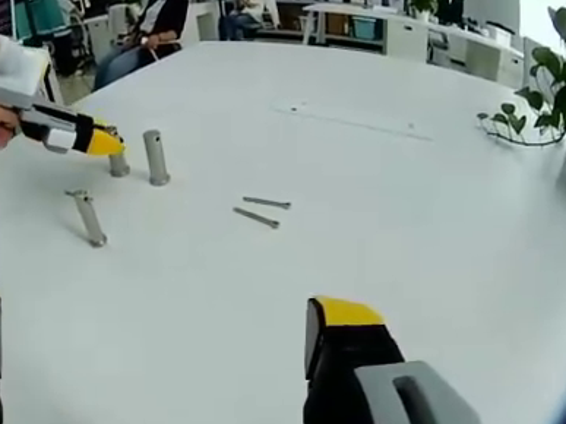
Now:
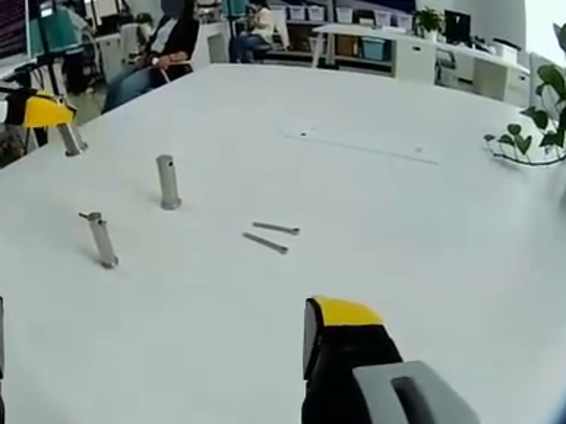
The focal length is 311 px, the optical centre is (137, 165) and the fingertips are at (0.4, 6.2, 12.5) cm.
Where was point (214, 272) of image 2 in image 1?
[204, 249]
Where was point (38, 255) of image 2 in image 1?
[27, 236]
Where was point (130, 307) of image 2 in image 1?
[120, 286]
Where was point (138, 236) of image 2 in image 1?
[126, 212]
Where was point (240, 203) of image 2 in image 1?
[230, 179]
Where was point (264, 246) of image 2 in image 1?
[255, 221]
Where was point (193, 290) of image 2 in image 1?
[183, 267]
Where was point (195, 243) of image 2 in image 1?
[184, 219]
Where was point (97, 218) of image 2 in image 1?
[83, 195]
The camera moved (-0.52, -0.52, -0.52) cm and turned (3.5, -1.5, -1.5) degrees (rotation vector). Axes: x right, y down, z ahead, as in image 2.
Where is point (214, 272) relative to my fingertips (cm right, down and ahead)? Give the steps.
Same point in image 1: (204, 249)
Lens distortion: small
Corrected for the turn = (204, 249) rotated by (-3.5, 1.5, 1.5) degrees = (211, 272)
Shift in x = 211 − 214 = -3 px, too small to triangulate
Depth by eye ≈ 27.3 cm
Right of the camera ≈ 7.2 cm
Down from the camera ≈ 10.1 cm
Offset = (right, down, depth) − fingertips = (7.2, 10.1, 27.3) − (0.4, 6.2, 12.5) = (6.8, 3.9, 14.8) cm
Would closing now pinch that exact spot? no
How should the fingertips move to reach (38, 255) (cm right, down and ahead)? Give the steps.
Same point in image 1: (27, 236)
Lens distortion: small
Corrected for the turn = (27, 236) rotated by (-3.5, 1.5, 1.5) degrees = (32, 253)
Shift in x = 32 − 38 = -6 px, too small to triangulate
Depth by eye ≈ 33.8 cm
Right of the camera ≈ -11.5 cm
Down from the camera ≈ 10.4 cm
Offset = (right, down, depth) − fingertips = (-11.5, 10.4, 33.8) − (0.4, 6.2, 12.5) = (-11.9, 4.2, 21.3) cm
Would closing now pinch that exact spot? no
